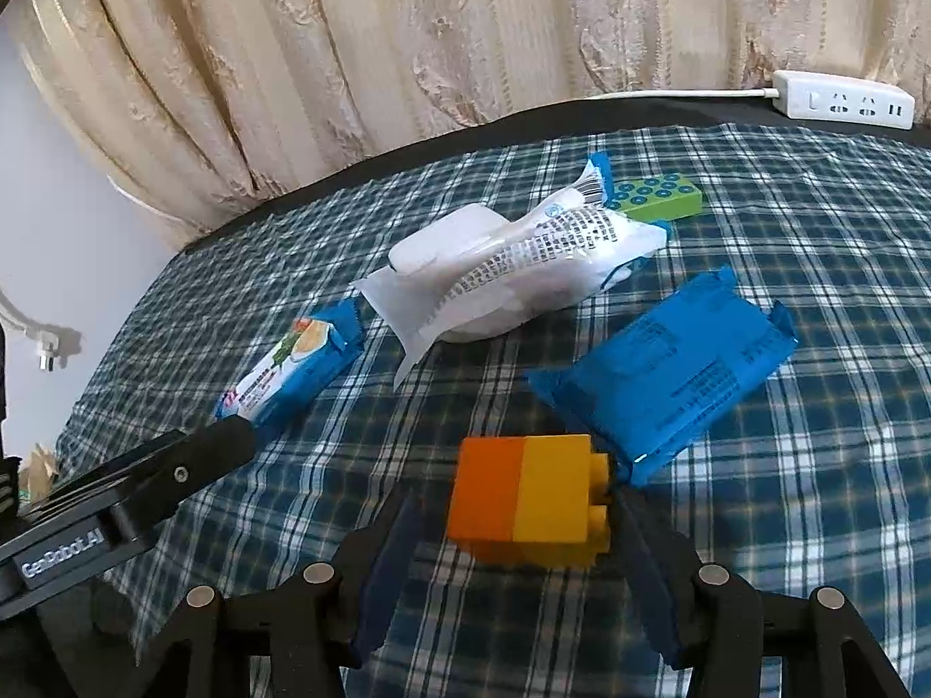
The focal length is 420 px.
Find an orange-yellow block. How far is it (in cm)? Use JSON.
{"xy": [526, 496], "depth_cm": 10.9}
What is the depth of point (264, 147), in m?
0.40
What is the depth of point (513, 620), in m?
0.12
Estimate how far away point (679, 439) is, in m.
0.12
